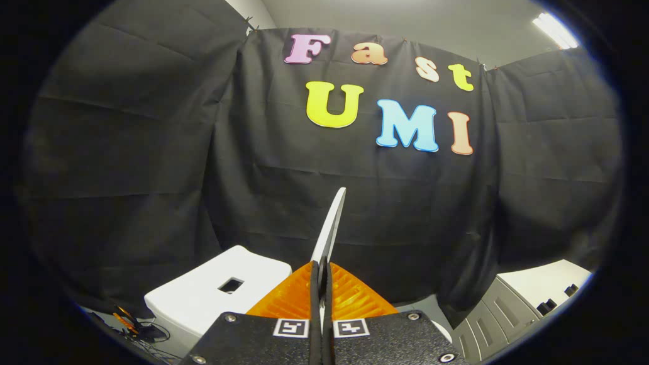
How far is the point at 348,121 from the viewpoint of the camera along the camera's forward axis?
3.409ft

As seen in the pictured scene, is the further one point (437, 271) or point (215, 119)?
point (437, 271)

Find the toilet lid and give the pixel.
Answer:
(331, 227)

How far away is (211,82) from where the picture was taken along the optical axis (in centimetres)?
86.6

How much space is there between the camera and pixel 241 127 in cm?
99.3

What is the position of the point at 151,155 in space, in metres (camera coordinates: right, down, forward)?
(-0.694, -0.121, 0.606)

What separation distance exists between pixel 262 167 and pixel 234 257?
63.8cm

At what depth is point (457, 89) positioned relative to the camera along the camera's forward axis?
40.63 inches

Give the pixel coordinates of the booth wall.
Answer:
(138, 151)

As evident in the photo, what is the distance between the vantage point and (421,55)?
105.2 cm

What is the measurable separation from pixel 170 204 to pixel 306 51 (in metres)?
1.25

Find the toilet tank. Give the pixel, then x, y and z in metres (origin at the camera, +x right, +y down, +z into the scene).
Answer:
(213, 297), at (-0.205, 0.244, 0.282)

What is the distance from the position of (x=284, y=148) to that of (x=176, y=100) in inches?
24.33

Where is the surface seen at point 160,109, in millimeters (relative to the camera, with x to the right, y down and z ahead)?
(-690, -347, 606)

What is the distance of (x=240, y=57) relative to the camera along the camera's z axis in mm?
993

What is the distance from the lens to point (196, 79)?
0.76 m

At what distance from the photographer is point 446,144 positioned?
1.02 meters

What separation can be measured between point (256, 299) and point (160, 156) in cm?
74.4
